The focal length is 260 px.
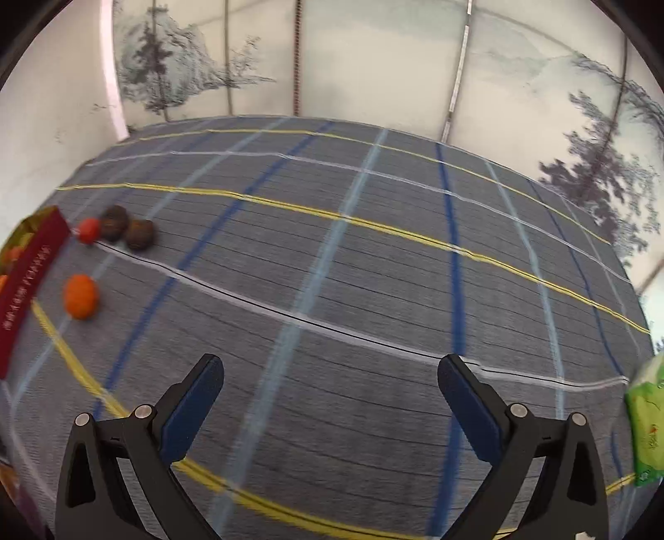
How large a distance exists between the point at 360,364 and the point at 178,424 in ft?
0.339

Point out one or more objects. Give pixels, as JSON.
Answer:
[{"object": "green packet", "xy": [645, 420]}, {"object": "red outer wall", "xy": [29, 283]}]

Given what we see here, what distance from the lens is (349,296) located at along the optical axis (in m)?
0.173

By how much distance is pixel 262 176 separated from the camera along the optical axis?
0.899ft

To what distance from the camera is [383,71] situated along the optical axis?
55.2cm

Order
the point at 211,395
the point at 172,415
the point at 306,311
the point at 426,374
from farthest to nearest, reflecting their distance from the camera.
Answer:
the point at 306,311 > the point at 426,374 > the point at 211,395 > the point at 172,415

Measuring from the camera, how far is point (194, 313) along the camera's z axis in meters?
0.156

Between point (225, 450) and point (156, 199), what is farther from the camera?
point (156, 199)

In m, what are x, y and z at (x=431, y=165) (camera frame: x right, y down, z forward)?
(0.148, -0.171, 0.327)

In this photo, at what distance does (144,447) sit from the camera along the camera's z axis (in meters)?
0.046

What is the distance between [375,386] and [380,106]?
80.1cm

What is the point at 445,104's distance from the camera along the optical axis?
568 millimetres

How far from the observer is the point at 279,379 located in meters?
0.134

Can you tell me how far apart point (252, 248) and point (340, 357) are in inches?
4.42

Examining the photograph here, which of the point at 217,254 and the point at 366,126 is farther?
the point at 366,126

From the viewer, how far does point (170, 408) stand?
65 millimetres

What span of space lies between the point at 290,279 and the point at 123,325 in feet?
0.447

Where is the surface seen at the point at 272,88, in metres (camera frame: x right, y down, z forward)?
(-0.218, -0.721, 0.730)
